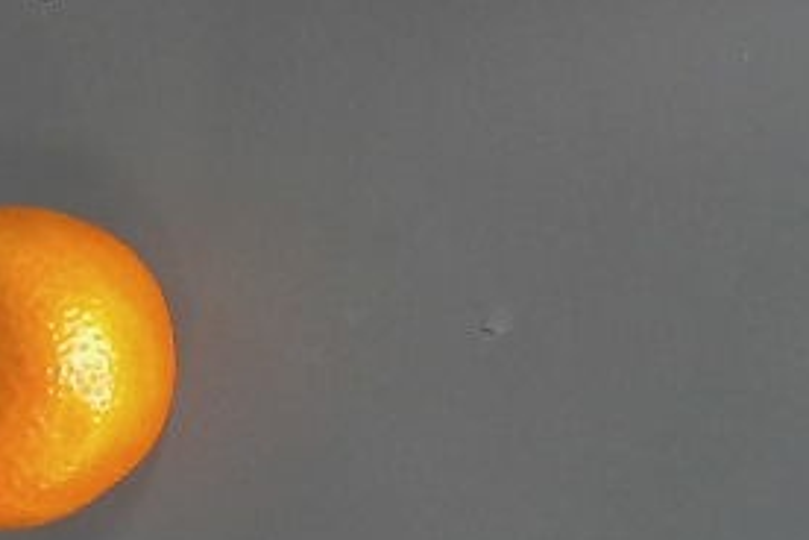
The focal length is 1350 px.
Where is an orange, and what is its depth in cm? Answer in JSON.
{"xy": [7, 365], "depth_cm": 28.2}
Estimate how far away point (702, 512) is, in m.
0.32
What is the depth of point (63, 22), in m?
0.35
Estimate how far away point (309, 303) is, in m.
0.33
